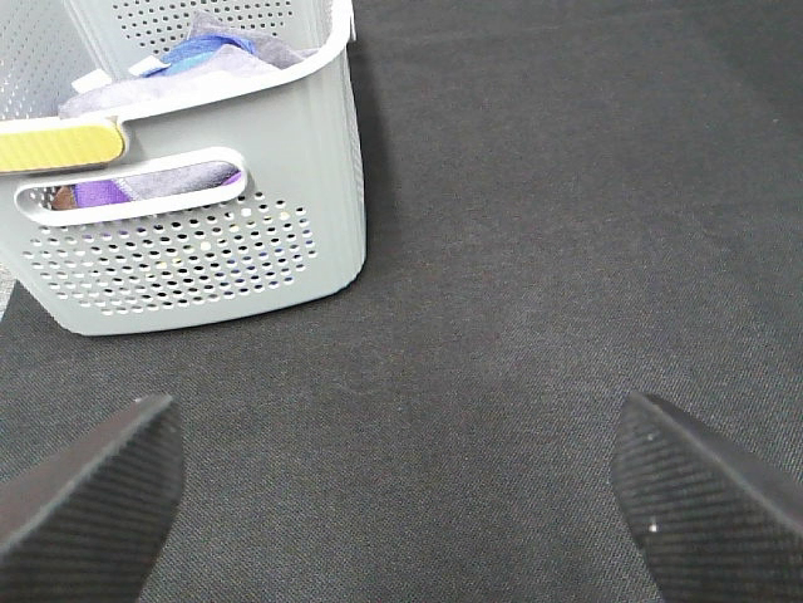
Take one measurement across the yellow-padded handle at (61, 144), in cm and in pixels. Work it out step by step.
Real size ≈ 2.3 cm
Edges: (61, 121), (63, 169)
Size in pixels = √((63 - 61)² + (169 - 121)²) = 48 px
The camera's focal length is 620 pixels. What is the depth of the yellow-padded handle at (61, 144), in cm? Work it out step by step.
Depth = focal length · real size / size in pixels = 620 · 2.3 / 48 = 29.7 cm
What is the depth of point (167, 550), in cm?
33.9
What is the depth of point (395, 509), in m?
0.344
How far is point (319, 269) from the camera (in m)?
0.406
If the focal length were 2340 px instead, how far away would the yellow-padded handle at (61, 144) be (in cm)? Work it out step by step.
Depth = focal length · real size / size in pixels = 2340 · 2.3 / 48 = 112.1 cm
